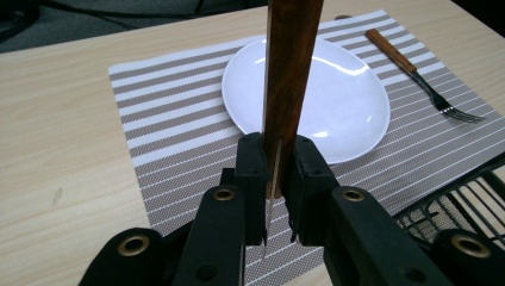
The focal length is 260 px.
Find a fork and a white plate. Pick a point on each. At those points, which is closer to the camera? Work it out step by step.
Fork: pixel (416, 78), depth ≈ 35.7 cm
White plate: pixel (322, 101), depth ≈ 31.7 cm
Compare the depths: 31.7 < 35.7
Closer: white plate
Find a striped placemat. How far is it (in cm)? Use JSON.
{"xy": [173, 119], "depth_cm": 28.9}
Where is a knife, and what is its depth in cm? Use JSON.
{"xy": [293, 58], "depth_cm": 6.8}
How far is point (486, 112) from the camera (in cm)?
34.2
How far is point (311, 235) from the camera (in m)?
0.083
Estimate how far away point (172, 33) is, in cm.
36.7
